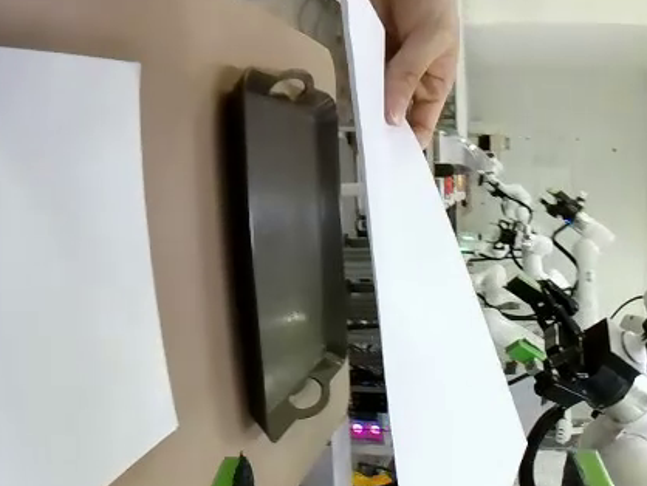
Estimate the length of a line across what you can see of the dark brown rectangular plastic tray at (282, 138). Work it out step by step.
Real size ≈ 40.3 cm
Edges: (276, 77), (292, 421)
Size in the image = √((292 - 276)² + (421 - 77)²) = 344 px
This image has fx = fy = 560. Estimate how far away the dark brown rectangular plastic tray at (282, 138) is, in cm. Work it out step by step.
Depth = focal length · real size / size in the image = 560 · 40.3 / 344 = 65.6 cm
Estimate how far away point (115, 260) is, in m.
0.363
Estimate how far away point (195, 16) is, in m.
0.440
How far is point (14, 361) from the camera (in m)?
0.268
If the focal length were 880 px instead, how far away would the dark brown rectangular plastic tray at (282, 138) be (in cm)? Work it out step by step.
Depth = focal length · real size / size in the image = 880 · 40.3 / 344 = 103.1 cm
